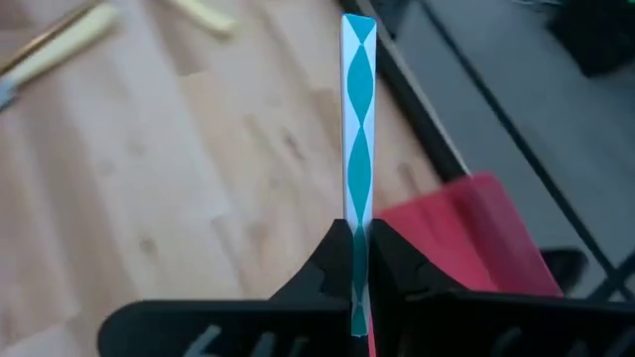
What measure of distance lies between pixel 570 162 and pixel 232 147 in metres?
1.97

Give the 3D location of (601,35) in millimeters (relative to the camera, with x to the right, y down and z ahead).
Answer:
(1700, -883, 1935)

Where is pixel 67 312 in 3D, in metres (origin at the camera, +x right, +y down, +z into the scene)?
(-0.184, 0.096, 0.229)

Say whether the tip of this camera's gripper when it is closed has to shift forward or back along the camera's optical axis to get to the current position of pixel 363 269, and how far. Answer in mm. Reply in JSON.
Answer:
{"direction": "back", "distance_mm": 20}

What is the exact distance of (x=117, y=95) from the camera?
0.30m

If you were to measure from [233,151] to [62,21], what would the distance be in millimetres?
208

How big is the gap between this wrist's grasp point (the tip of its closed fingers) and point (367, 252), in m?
0.02

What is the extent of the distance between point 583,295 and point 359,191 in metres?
1.78

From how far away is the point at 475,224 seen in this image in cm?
33.3

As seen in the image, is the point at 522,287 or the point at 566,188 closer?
the point at 522,287

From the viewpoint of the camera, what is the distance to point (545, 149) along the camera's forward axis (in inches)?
65.88

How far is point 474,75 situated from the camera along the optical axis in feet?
5.69

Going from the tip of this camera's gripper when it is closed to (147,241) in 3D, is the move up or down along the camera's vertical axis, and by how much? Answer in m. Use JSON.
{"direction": "down", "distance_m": 0.032}

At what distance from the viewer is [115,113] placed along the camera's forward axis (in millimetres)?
291

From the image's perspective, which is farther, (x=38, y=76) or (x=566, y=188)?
(x=566, y=188)

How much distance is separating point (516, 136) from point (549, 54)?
0.80 m

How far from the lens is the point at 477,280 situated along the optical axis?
330 mm

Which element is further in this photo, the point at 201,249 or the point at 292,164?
the point at 292,164

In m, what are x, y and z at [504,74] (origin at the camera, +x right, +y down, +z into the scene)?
(1.035, -0.598, 1.810)

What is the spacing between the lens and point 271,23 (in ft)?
1.25

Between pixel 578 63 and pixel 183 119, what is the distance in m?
2.57

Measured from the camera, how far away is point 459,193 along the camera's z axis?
1.025ft

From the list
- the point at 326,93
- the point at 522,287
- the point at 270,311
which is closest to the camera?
the point at 270,311

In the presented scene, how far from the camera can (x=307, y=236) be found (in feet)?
0.98

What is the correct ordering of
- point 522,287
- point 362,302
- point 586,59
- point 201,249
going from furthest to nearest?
point 586,59
point 522,287
point 201,249
point 362,302

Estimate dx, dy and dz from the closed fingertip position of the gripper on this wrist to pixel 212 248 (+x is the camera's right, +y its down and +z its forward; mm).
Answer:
(-104, 40, 164)

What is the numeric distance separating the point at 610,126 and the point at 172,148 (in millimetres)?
2484
